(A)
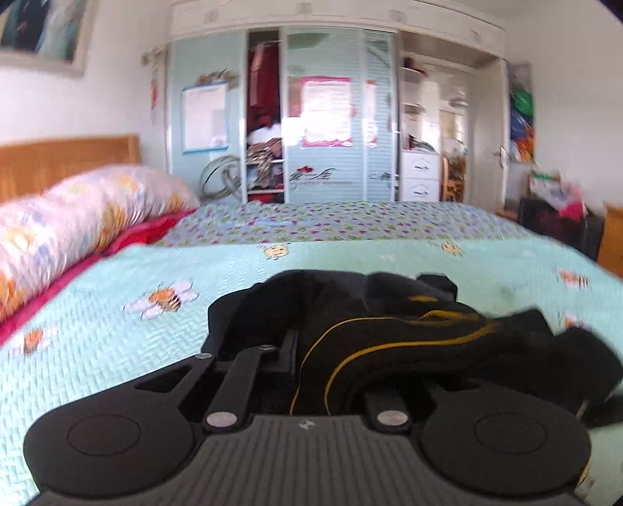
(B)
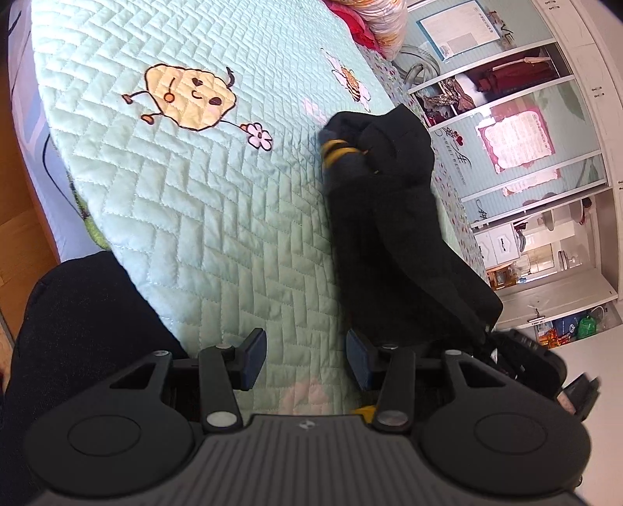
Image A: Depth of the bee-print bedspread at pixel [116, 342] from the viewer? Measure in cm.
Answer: The camera is separated from the bee-print bedspread at pixel [116, 342] by 43 cm.
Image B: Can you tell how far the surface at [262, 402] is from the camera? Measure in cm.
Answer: The surface at [262, 402] appears at a camera distance of 16 cm.
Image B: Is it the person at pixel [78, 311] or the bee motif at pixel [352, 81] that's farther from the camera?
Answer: Of the person at pixel [78, 311] and the bee motif at pixel [352, 81], the one with the larger depth is the bee motif.
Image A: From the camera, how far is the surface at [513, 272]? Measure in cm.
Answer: The distance between the lens and the surface at [513, 272] is 69 cm.
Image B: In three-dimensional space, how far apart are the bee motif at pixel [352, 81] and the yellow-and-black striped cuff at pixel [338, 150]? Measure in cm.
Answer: A straight line from the bee motif at pixel [352, 81] to the yellow-and-black striped cuff at pixel [338, 150] would be 39 cm long.
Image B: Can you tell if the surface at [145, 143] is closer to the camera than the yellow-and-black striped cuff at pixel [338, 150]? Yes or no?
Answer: Yes.
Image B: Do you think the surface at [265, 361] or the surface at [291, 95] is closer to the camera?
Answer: Checking the surface at [265, 361] against the surface at [291, 95], the one with less depth is the surface at [265, 361].
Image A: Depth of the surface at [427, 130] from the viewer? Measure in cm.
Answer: The picture puts the surface at [427, 130] at a depth of 260 cm.
